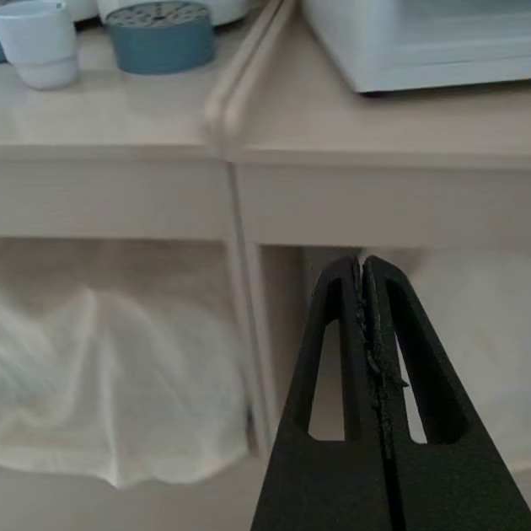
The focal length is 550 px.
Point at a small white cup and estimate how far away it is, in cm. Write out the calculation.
Location: (37, 43)
Edges: (5, 56), (74, 30)
Size in the image = √((74 - 5)² + (56 - 30)²) = 74 px
Real size ≈ 7.4 cm
Distance from the camera = focal length · real size / size in the image = 550 · 7.4 / 74 = 55.0 cm
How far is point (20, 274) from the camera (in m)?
0.787
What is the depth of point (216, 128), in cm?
44.6
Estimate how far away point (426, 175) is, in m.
0.460
